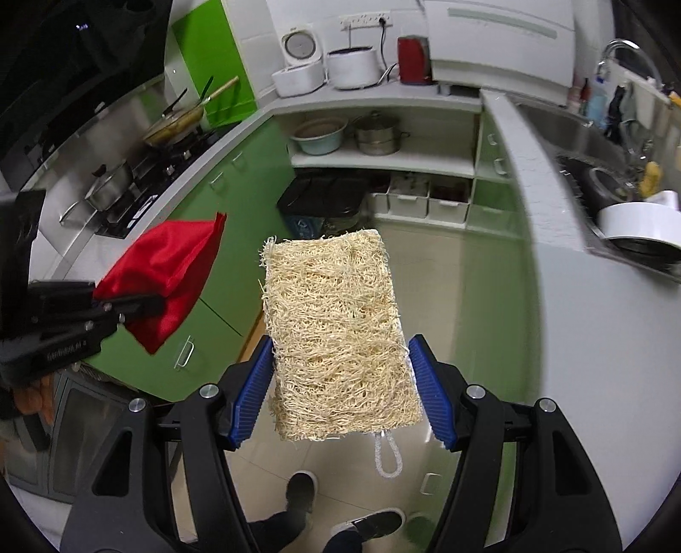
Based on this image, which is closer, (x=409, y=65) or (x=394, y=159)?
(x=409, y=65)

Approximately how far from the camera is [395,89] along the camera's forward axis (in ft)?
2.892

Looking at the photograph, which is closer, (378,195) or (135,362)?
(135,362)

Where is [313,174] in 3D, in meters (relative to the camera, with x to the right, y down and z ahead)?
(-0.145, -0.529, 1.298)

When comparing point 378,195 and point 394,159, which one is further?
point 378,195

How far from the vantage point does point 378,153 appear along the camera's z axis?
1.194 metres

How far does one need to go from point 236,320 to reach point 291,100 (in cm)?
105.4

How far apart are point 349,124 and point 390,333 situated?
143.5cm

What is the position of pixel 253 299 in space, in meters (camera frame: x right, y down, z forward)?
(-0.416, 0.115, 1.193)

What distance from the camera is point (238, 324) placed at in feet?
3.617

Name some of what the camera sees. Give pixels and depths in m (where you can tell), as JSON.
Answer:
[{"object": "open shelves", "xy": [383, 160], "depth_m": 1.177}, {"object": "table", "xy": [596, 340]}, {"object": "white appliance", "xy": [639, 226]}, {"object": "black trash bin", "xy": [324, 204], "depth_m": 1.133}, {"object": "pale loofah scrubber", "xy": [336, 332], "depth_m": 0.108}, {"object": "sink", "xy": [570, 128]}]

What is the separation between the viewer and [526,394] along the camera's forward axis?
217 mm

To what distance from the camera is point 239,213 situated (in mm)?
993

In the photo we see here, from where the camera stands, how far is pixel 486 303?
1.896 ft

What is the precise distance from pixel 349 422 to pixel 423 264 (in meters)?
1.272

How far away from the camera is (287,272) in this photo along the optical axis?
0.125 meters

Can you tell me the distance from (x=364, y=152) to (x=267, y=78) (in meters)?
0.648

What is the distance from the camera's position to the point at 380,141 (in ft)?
3.750
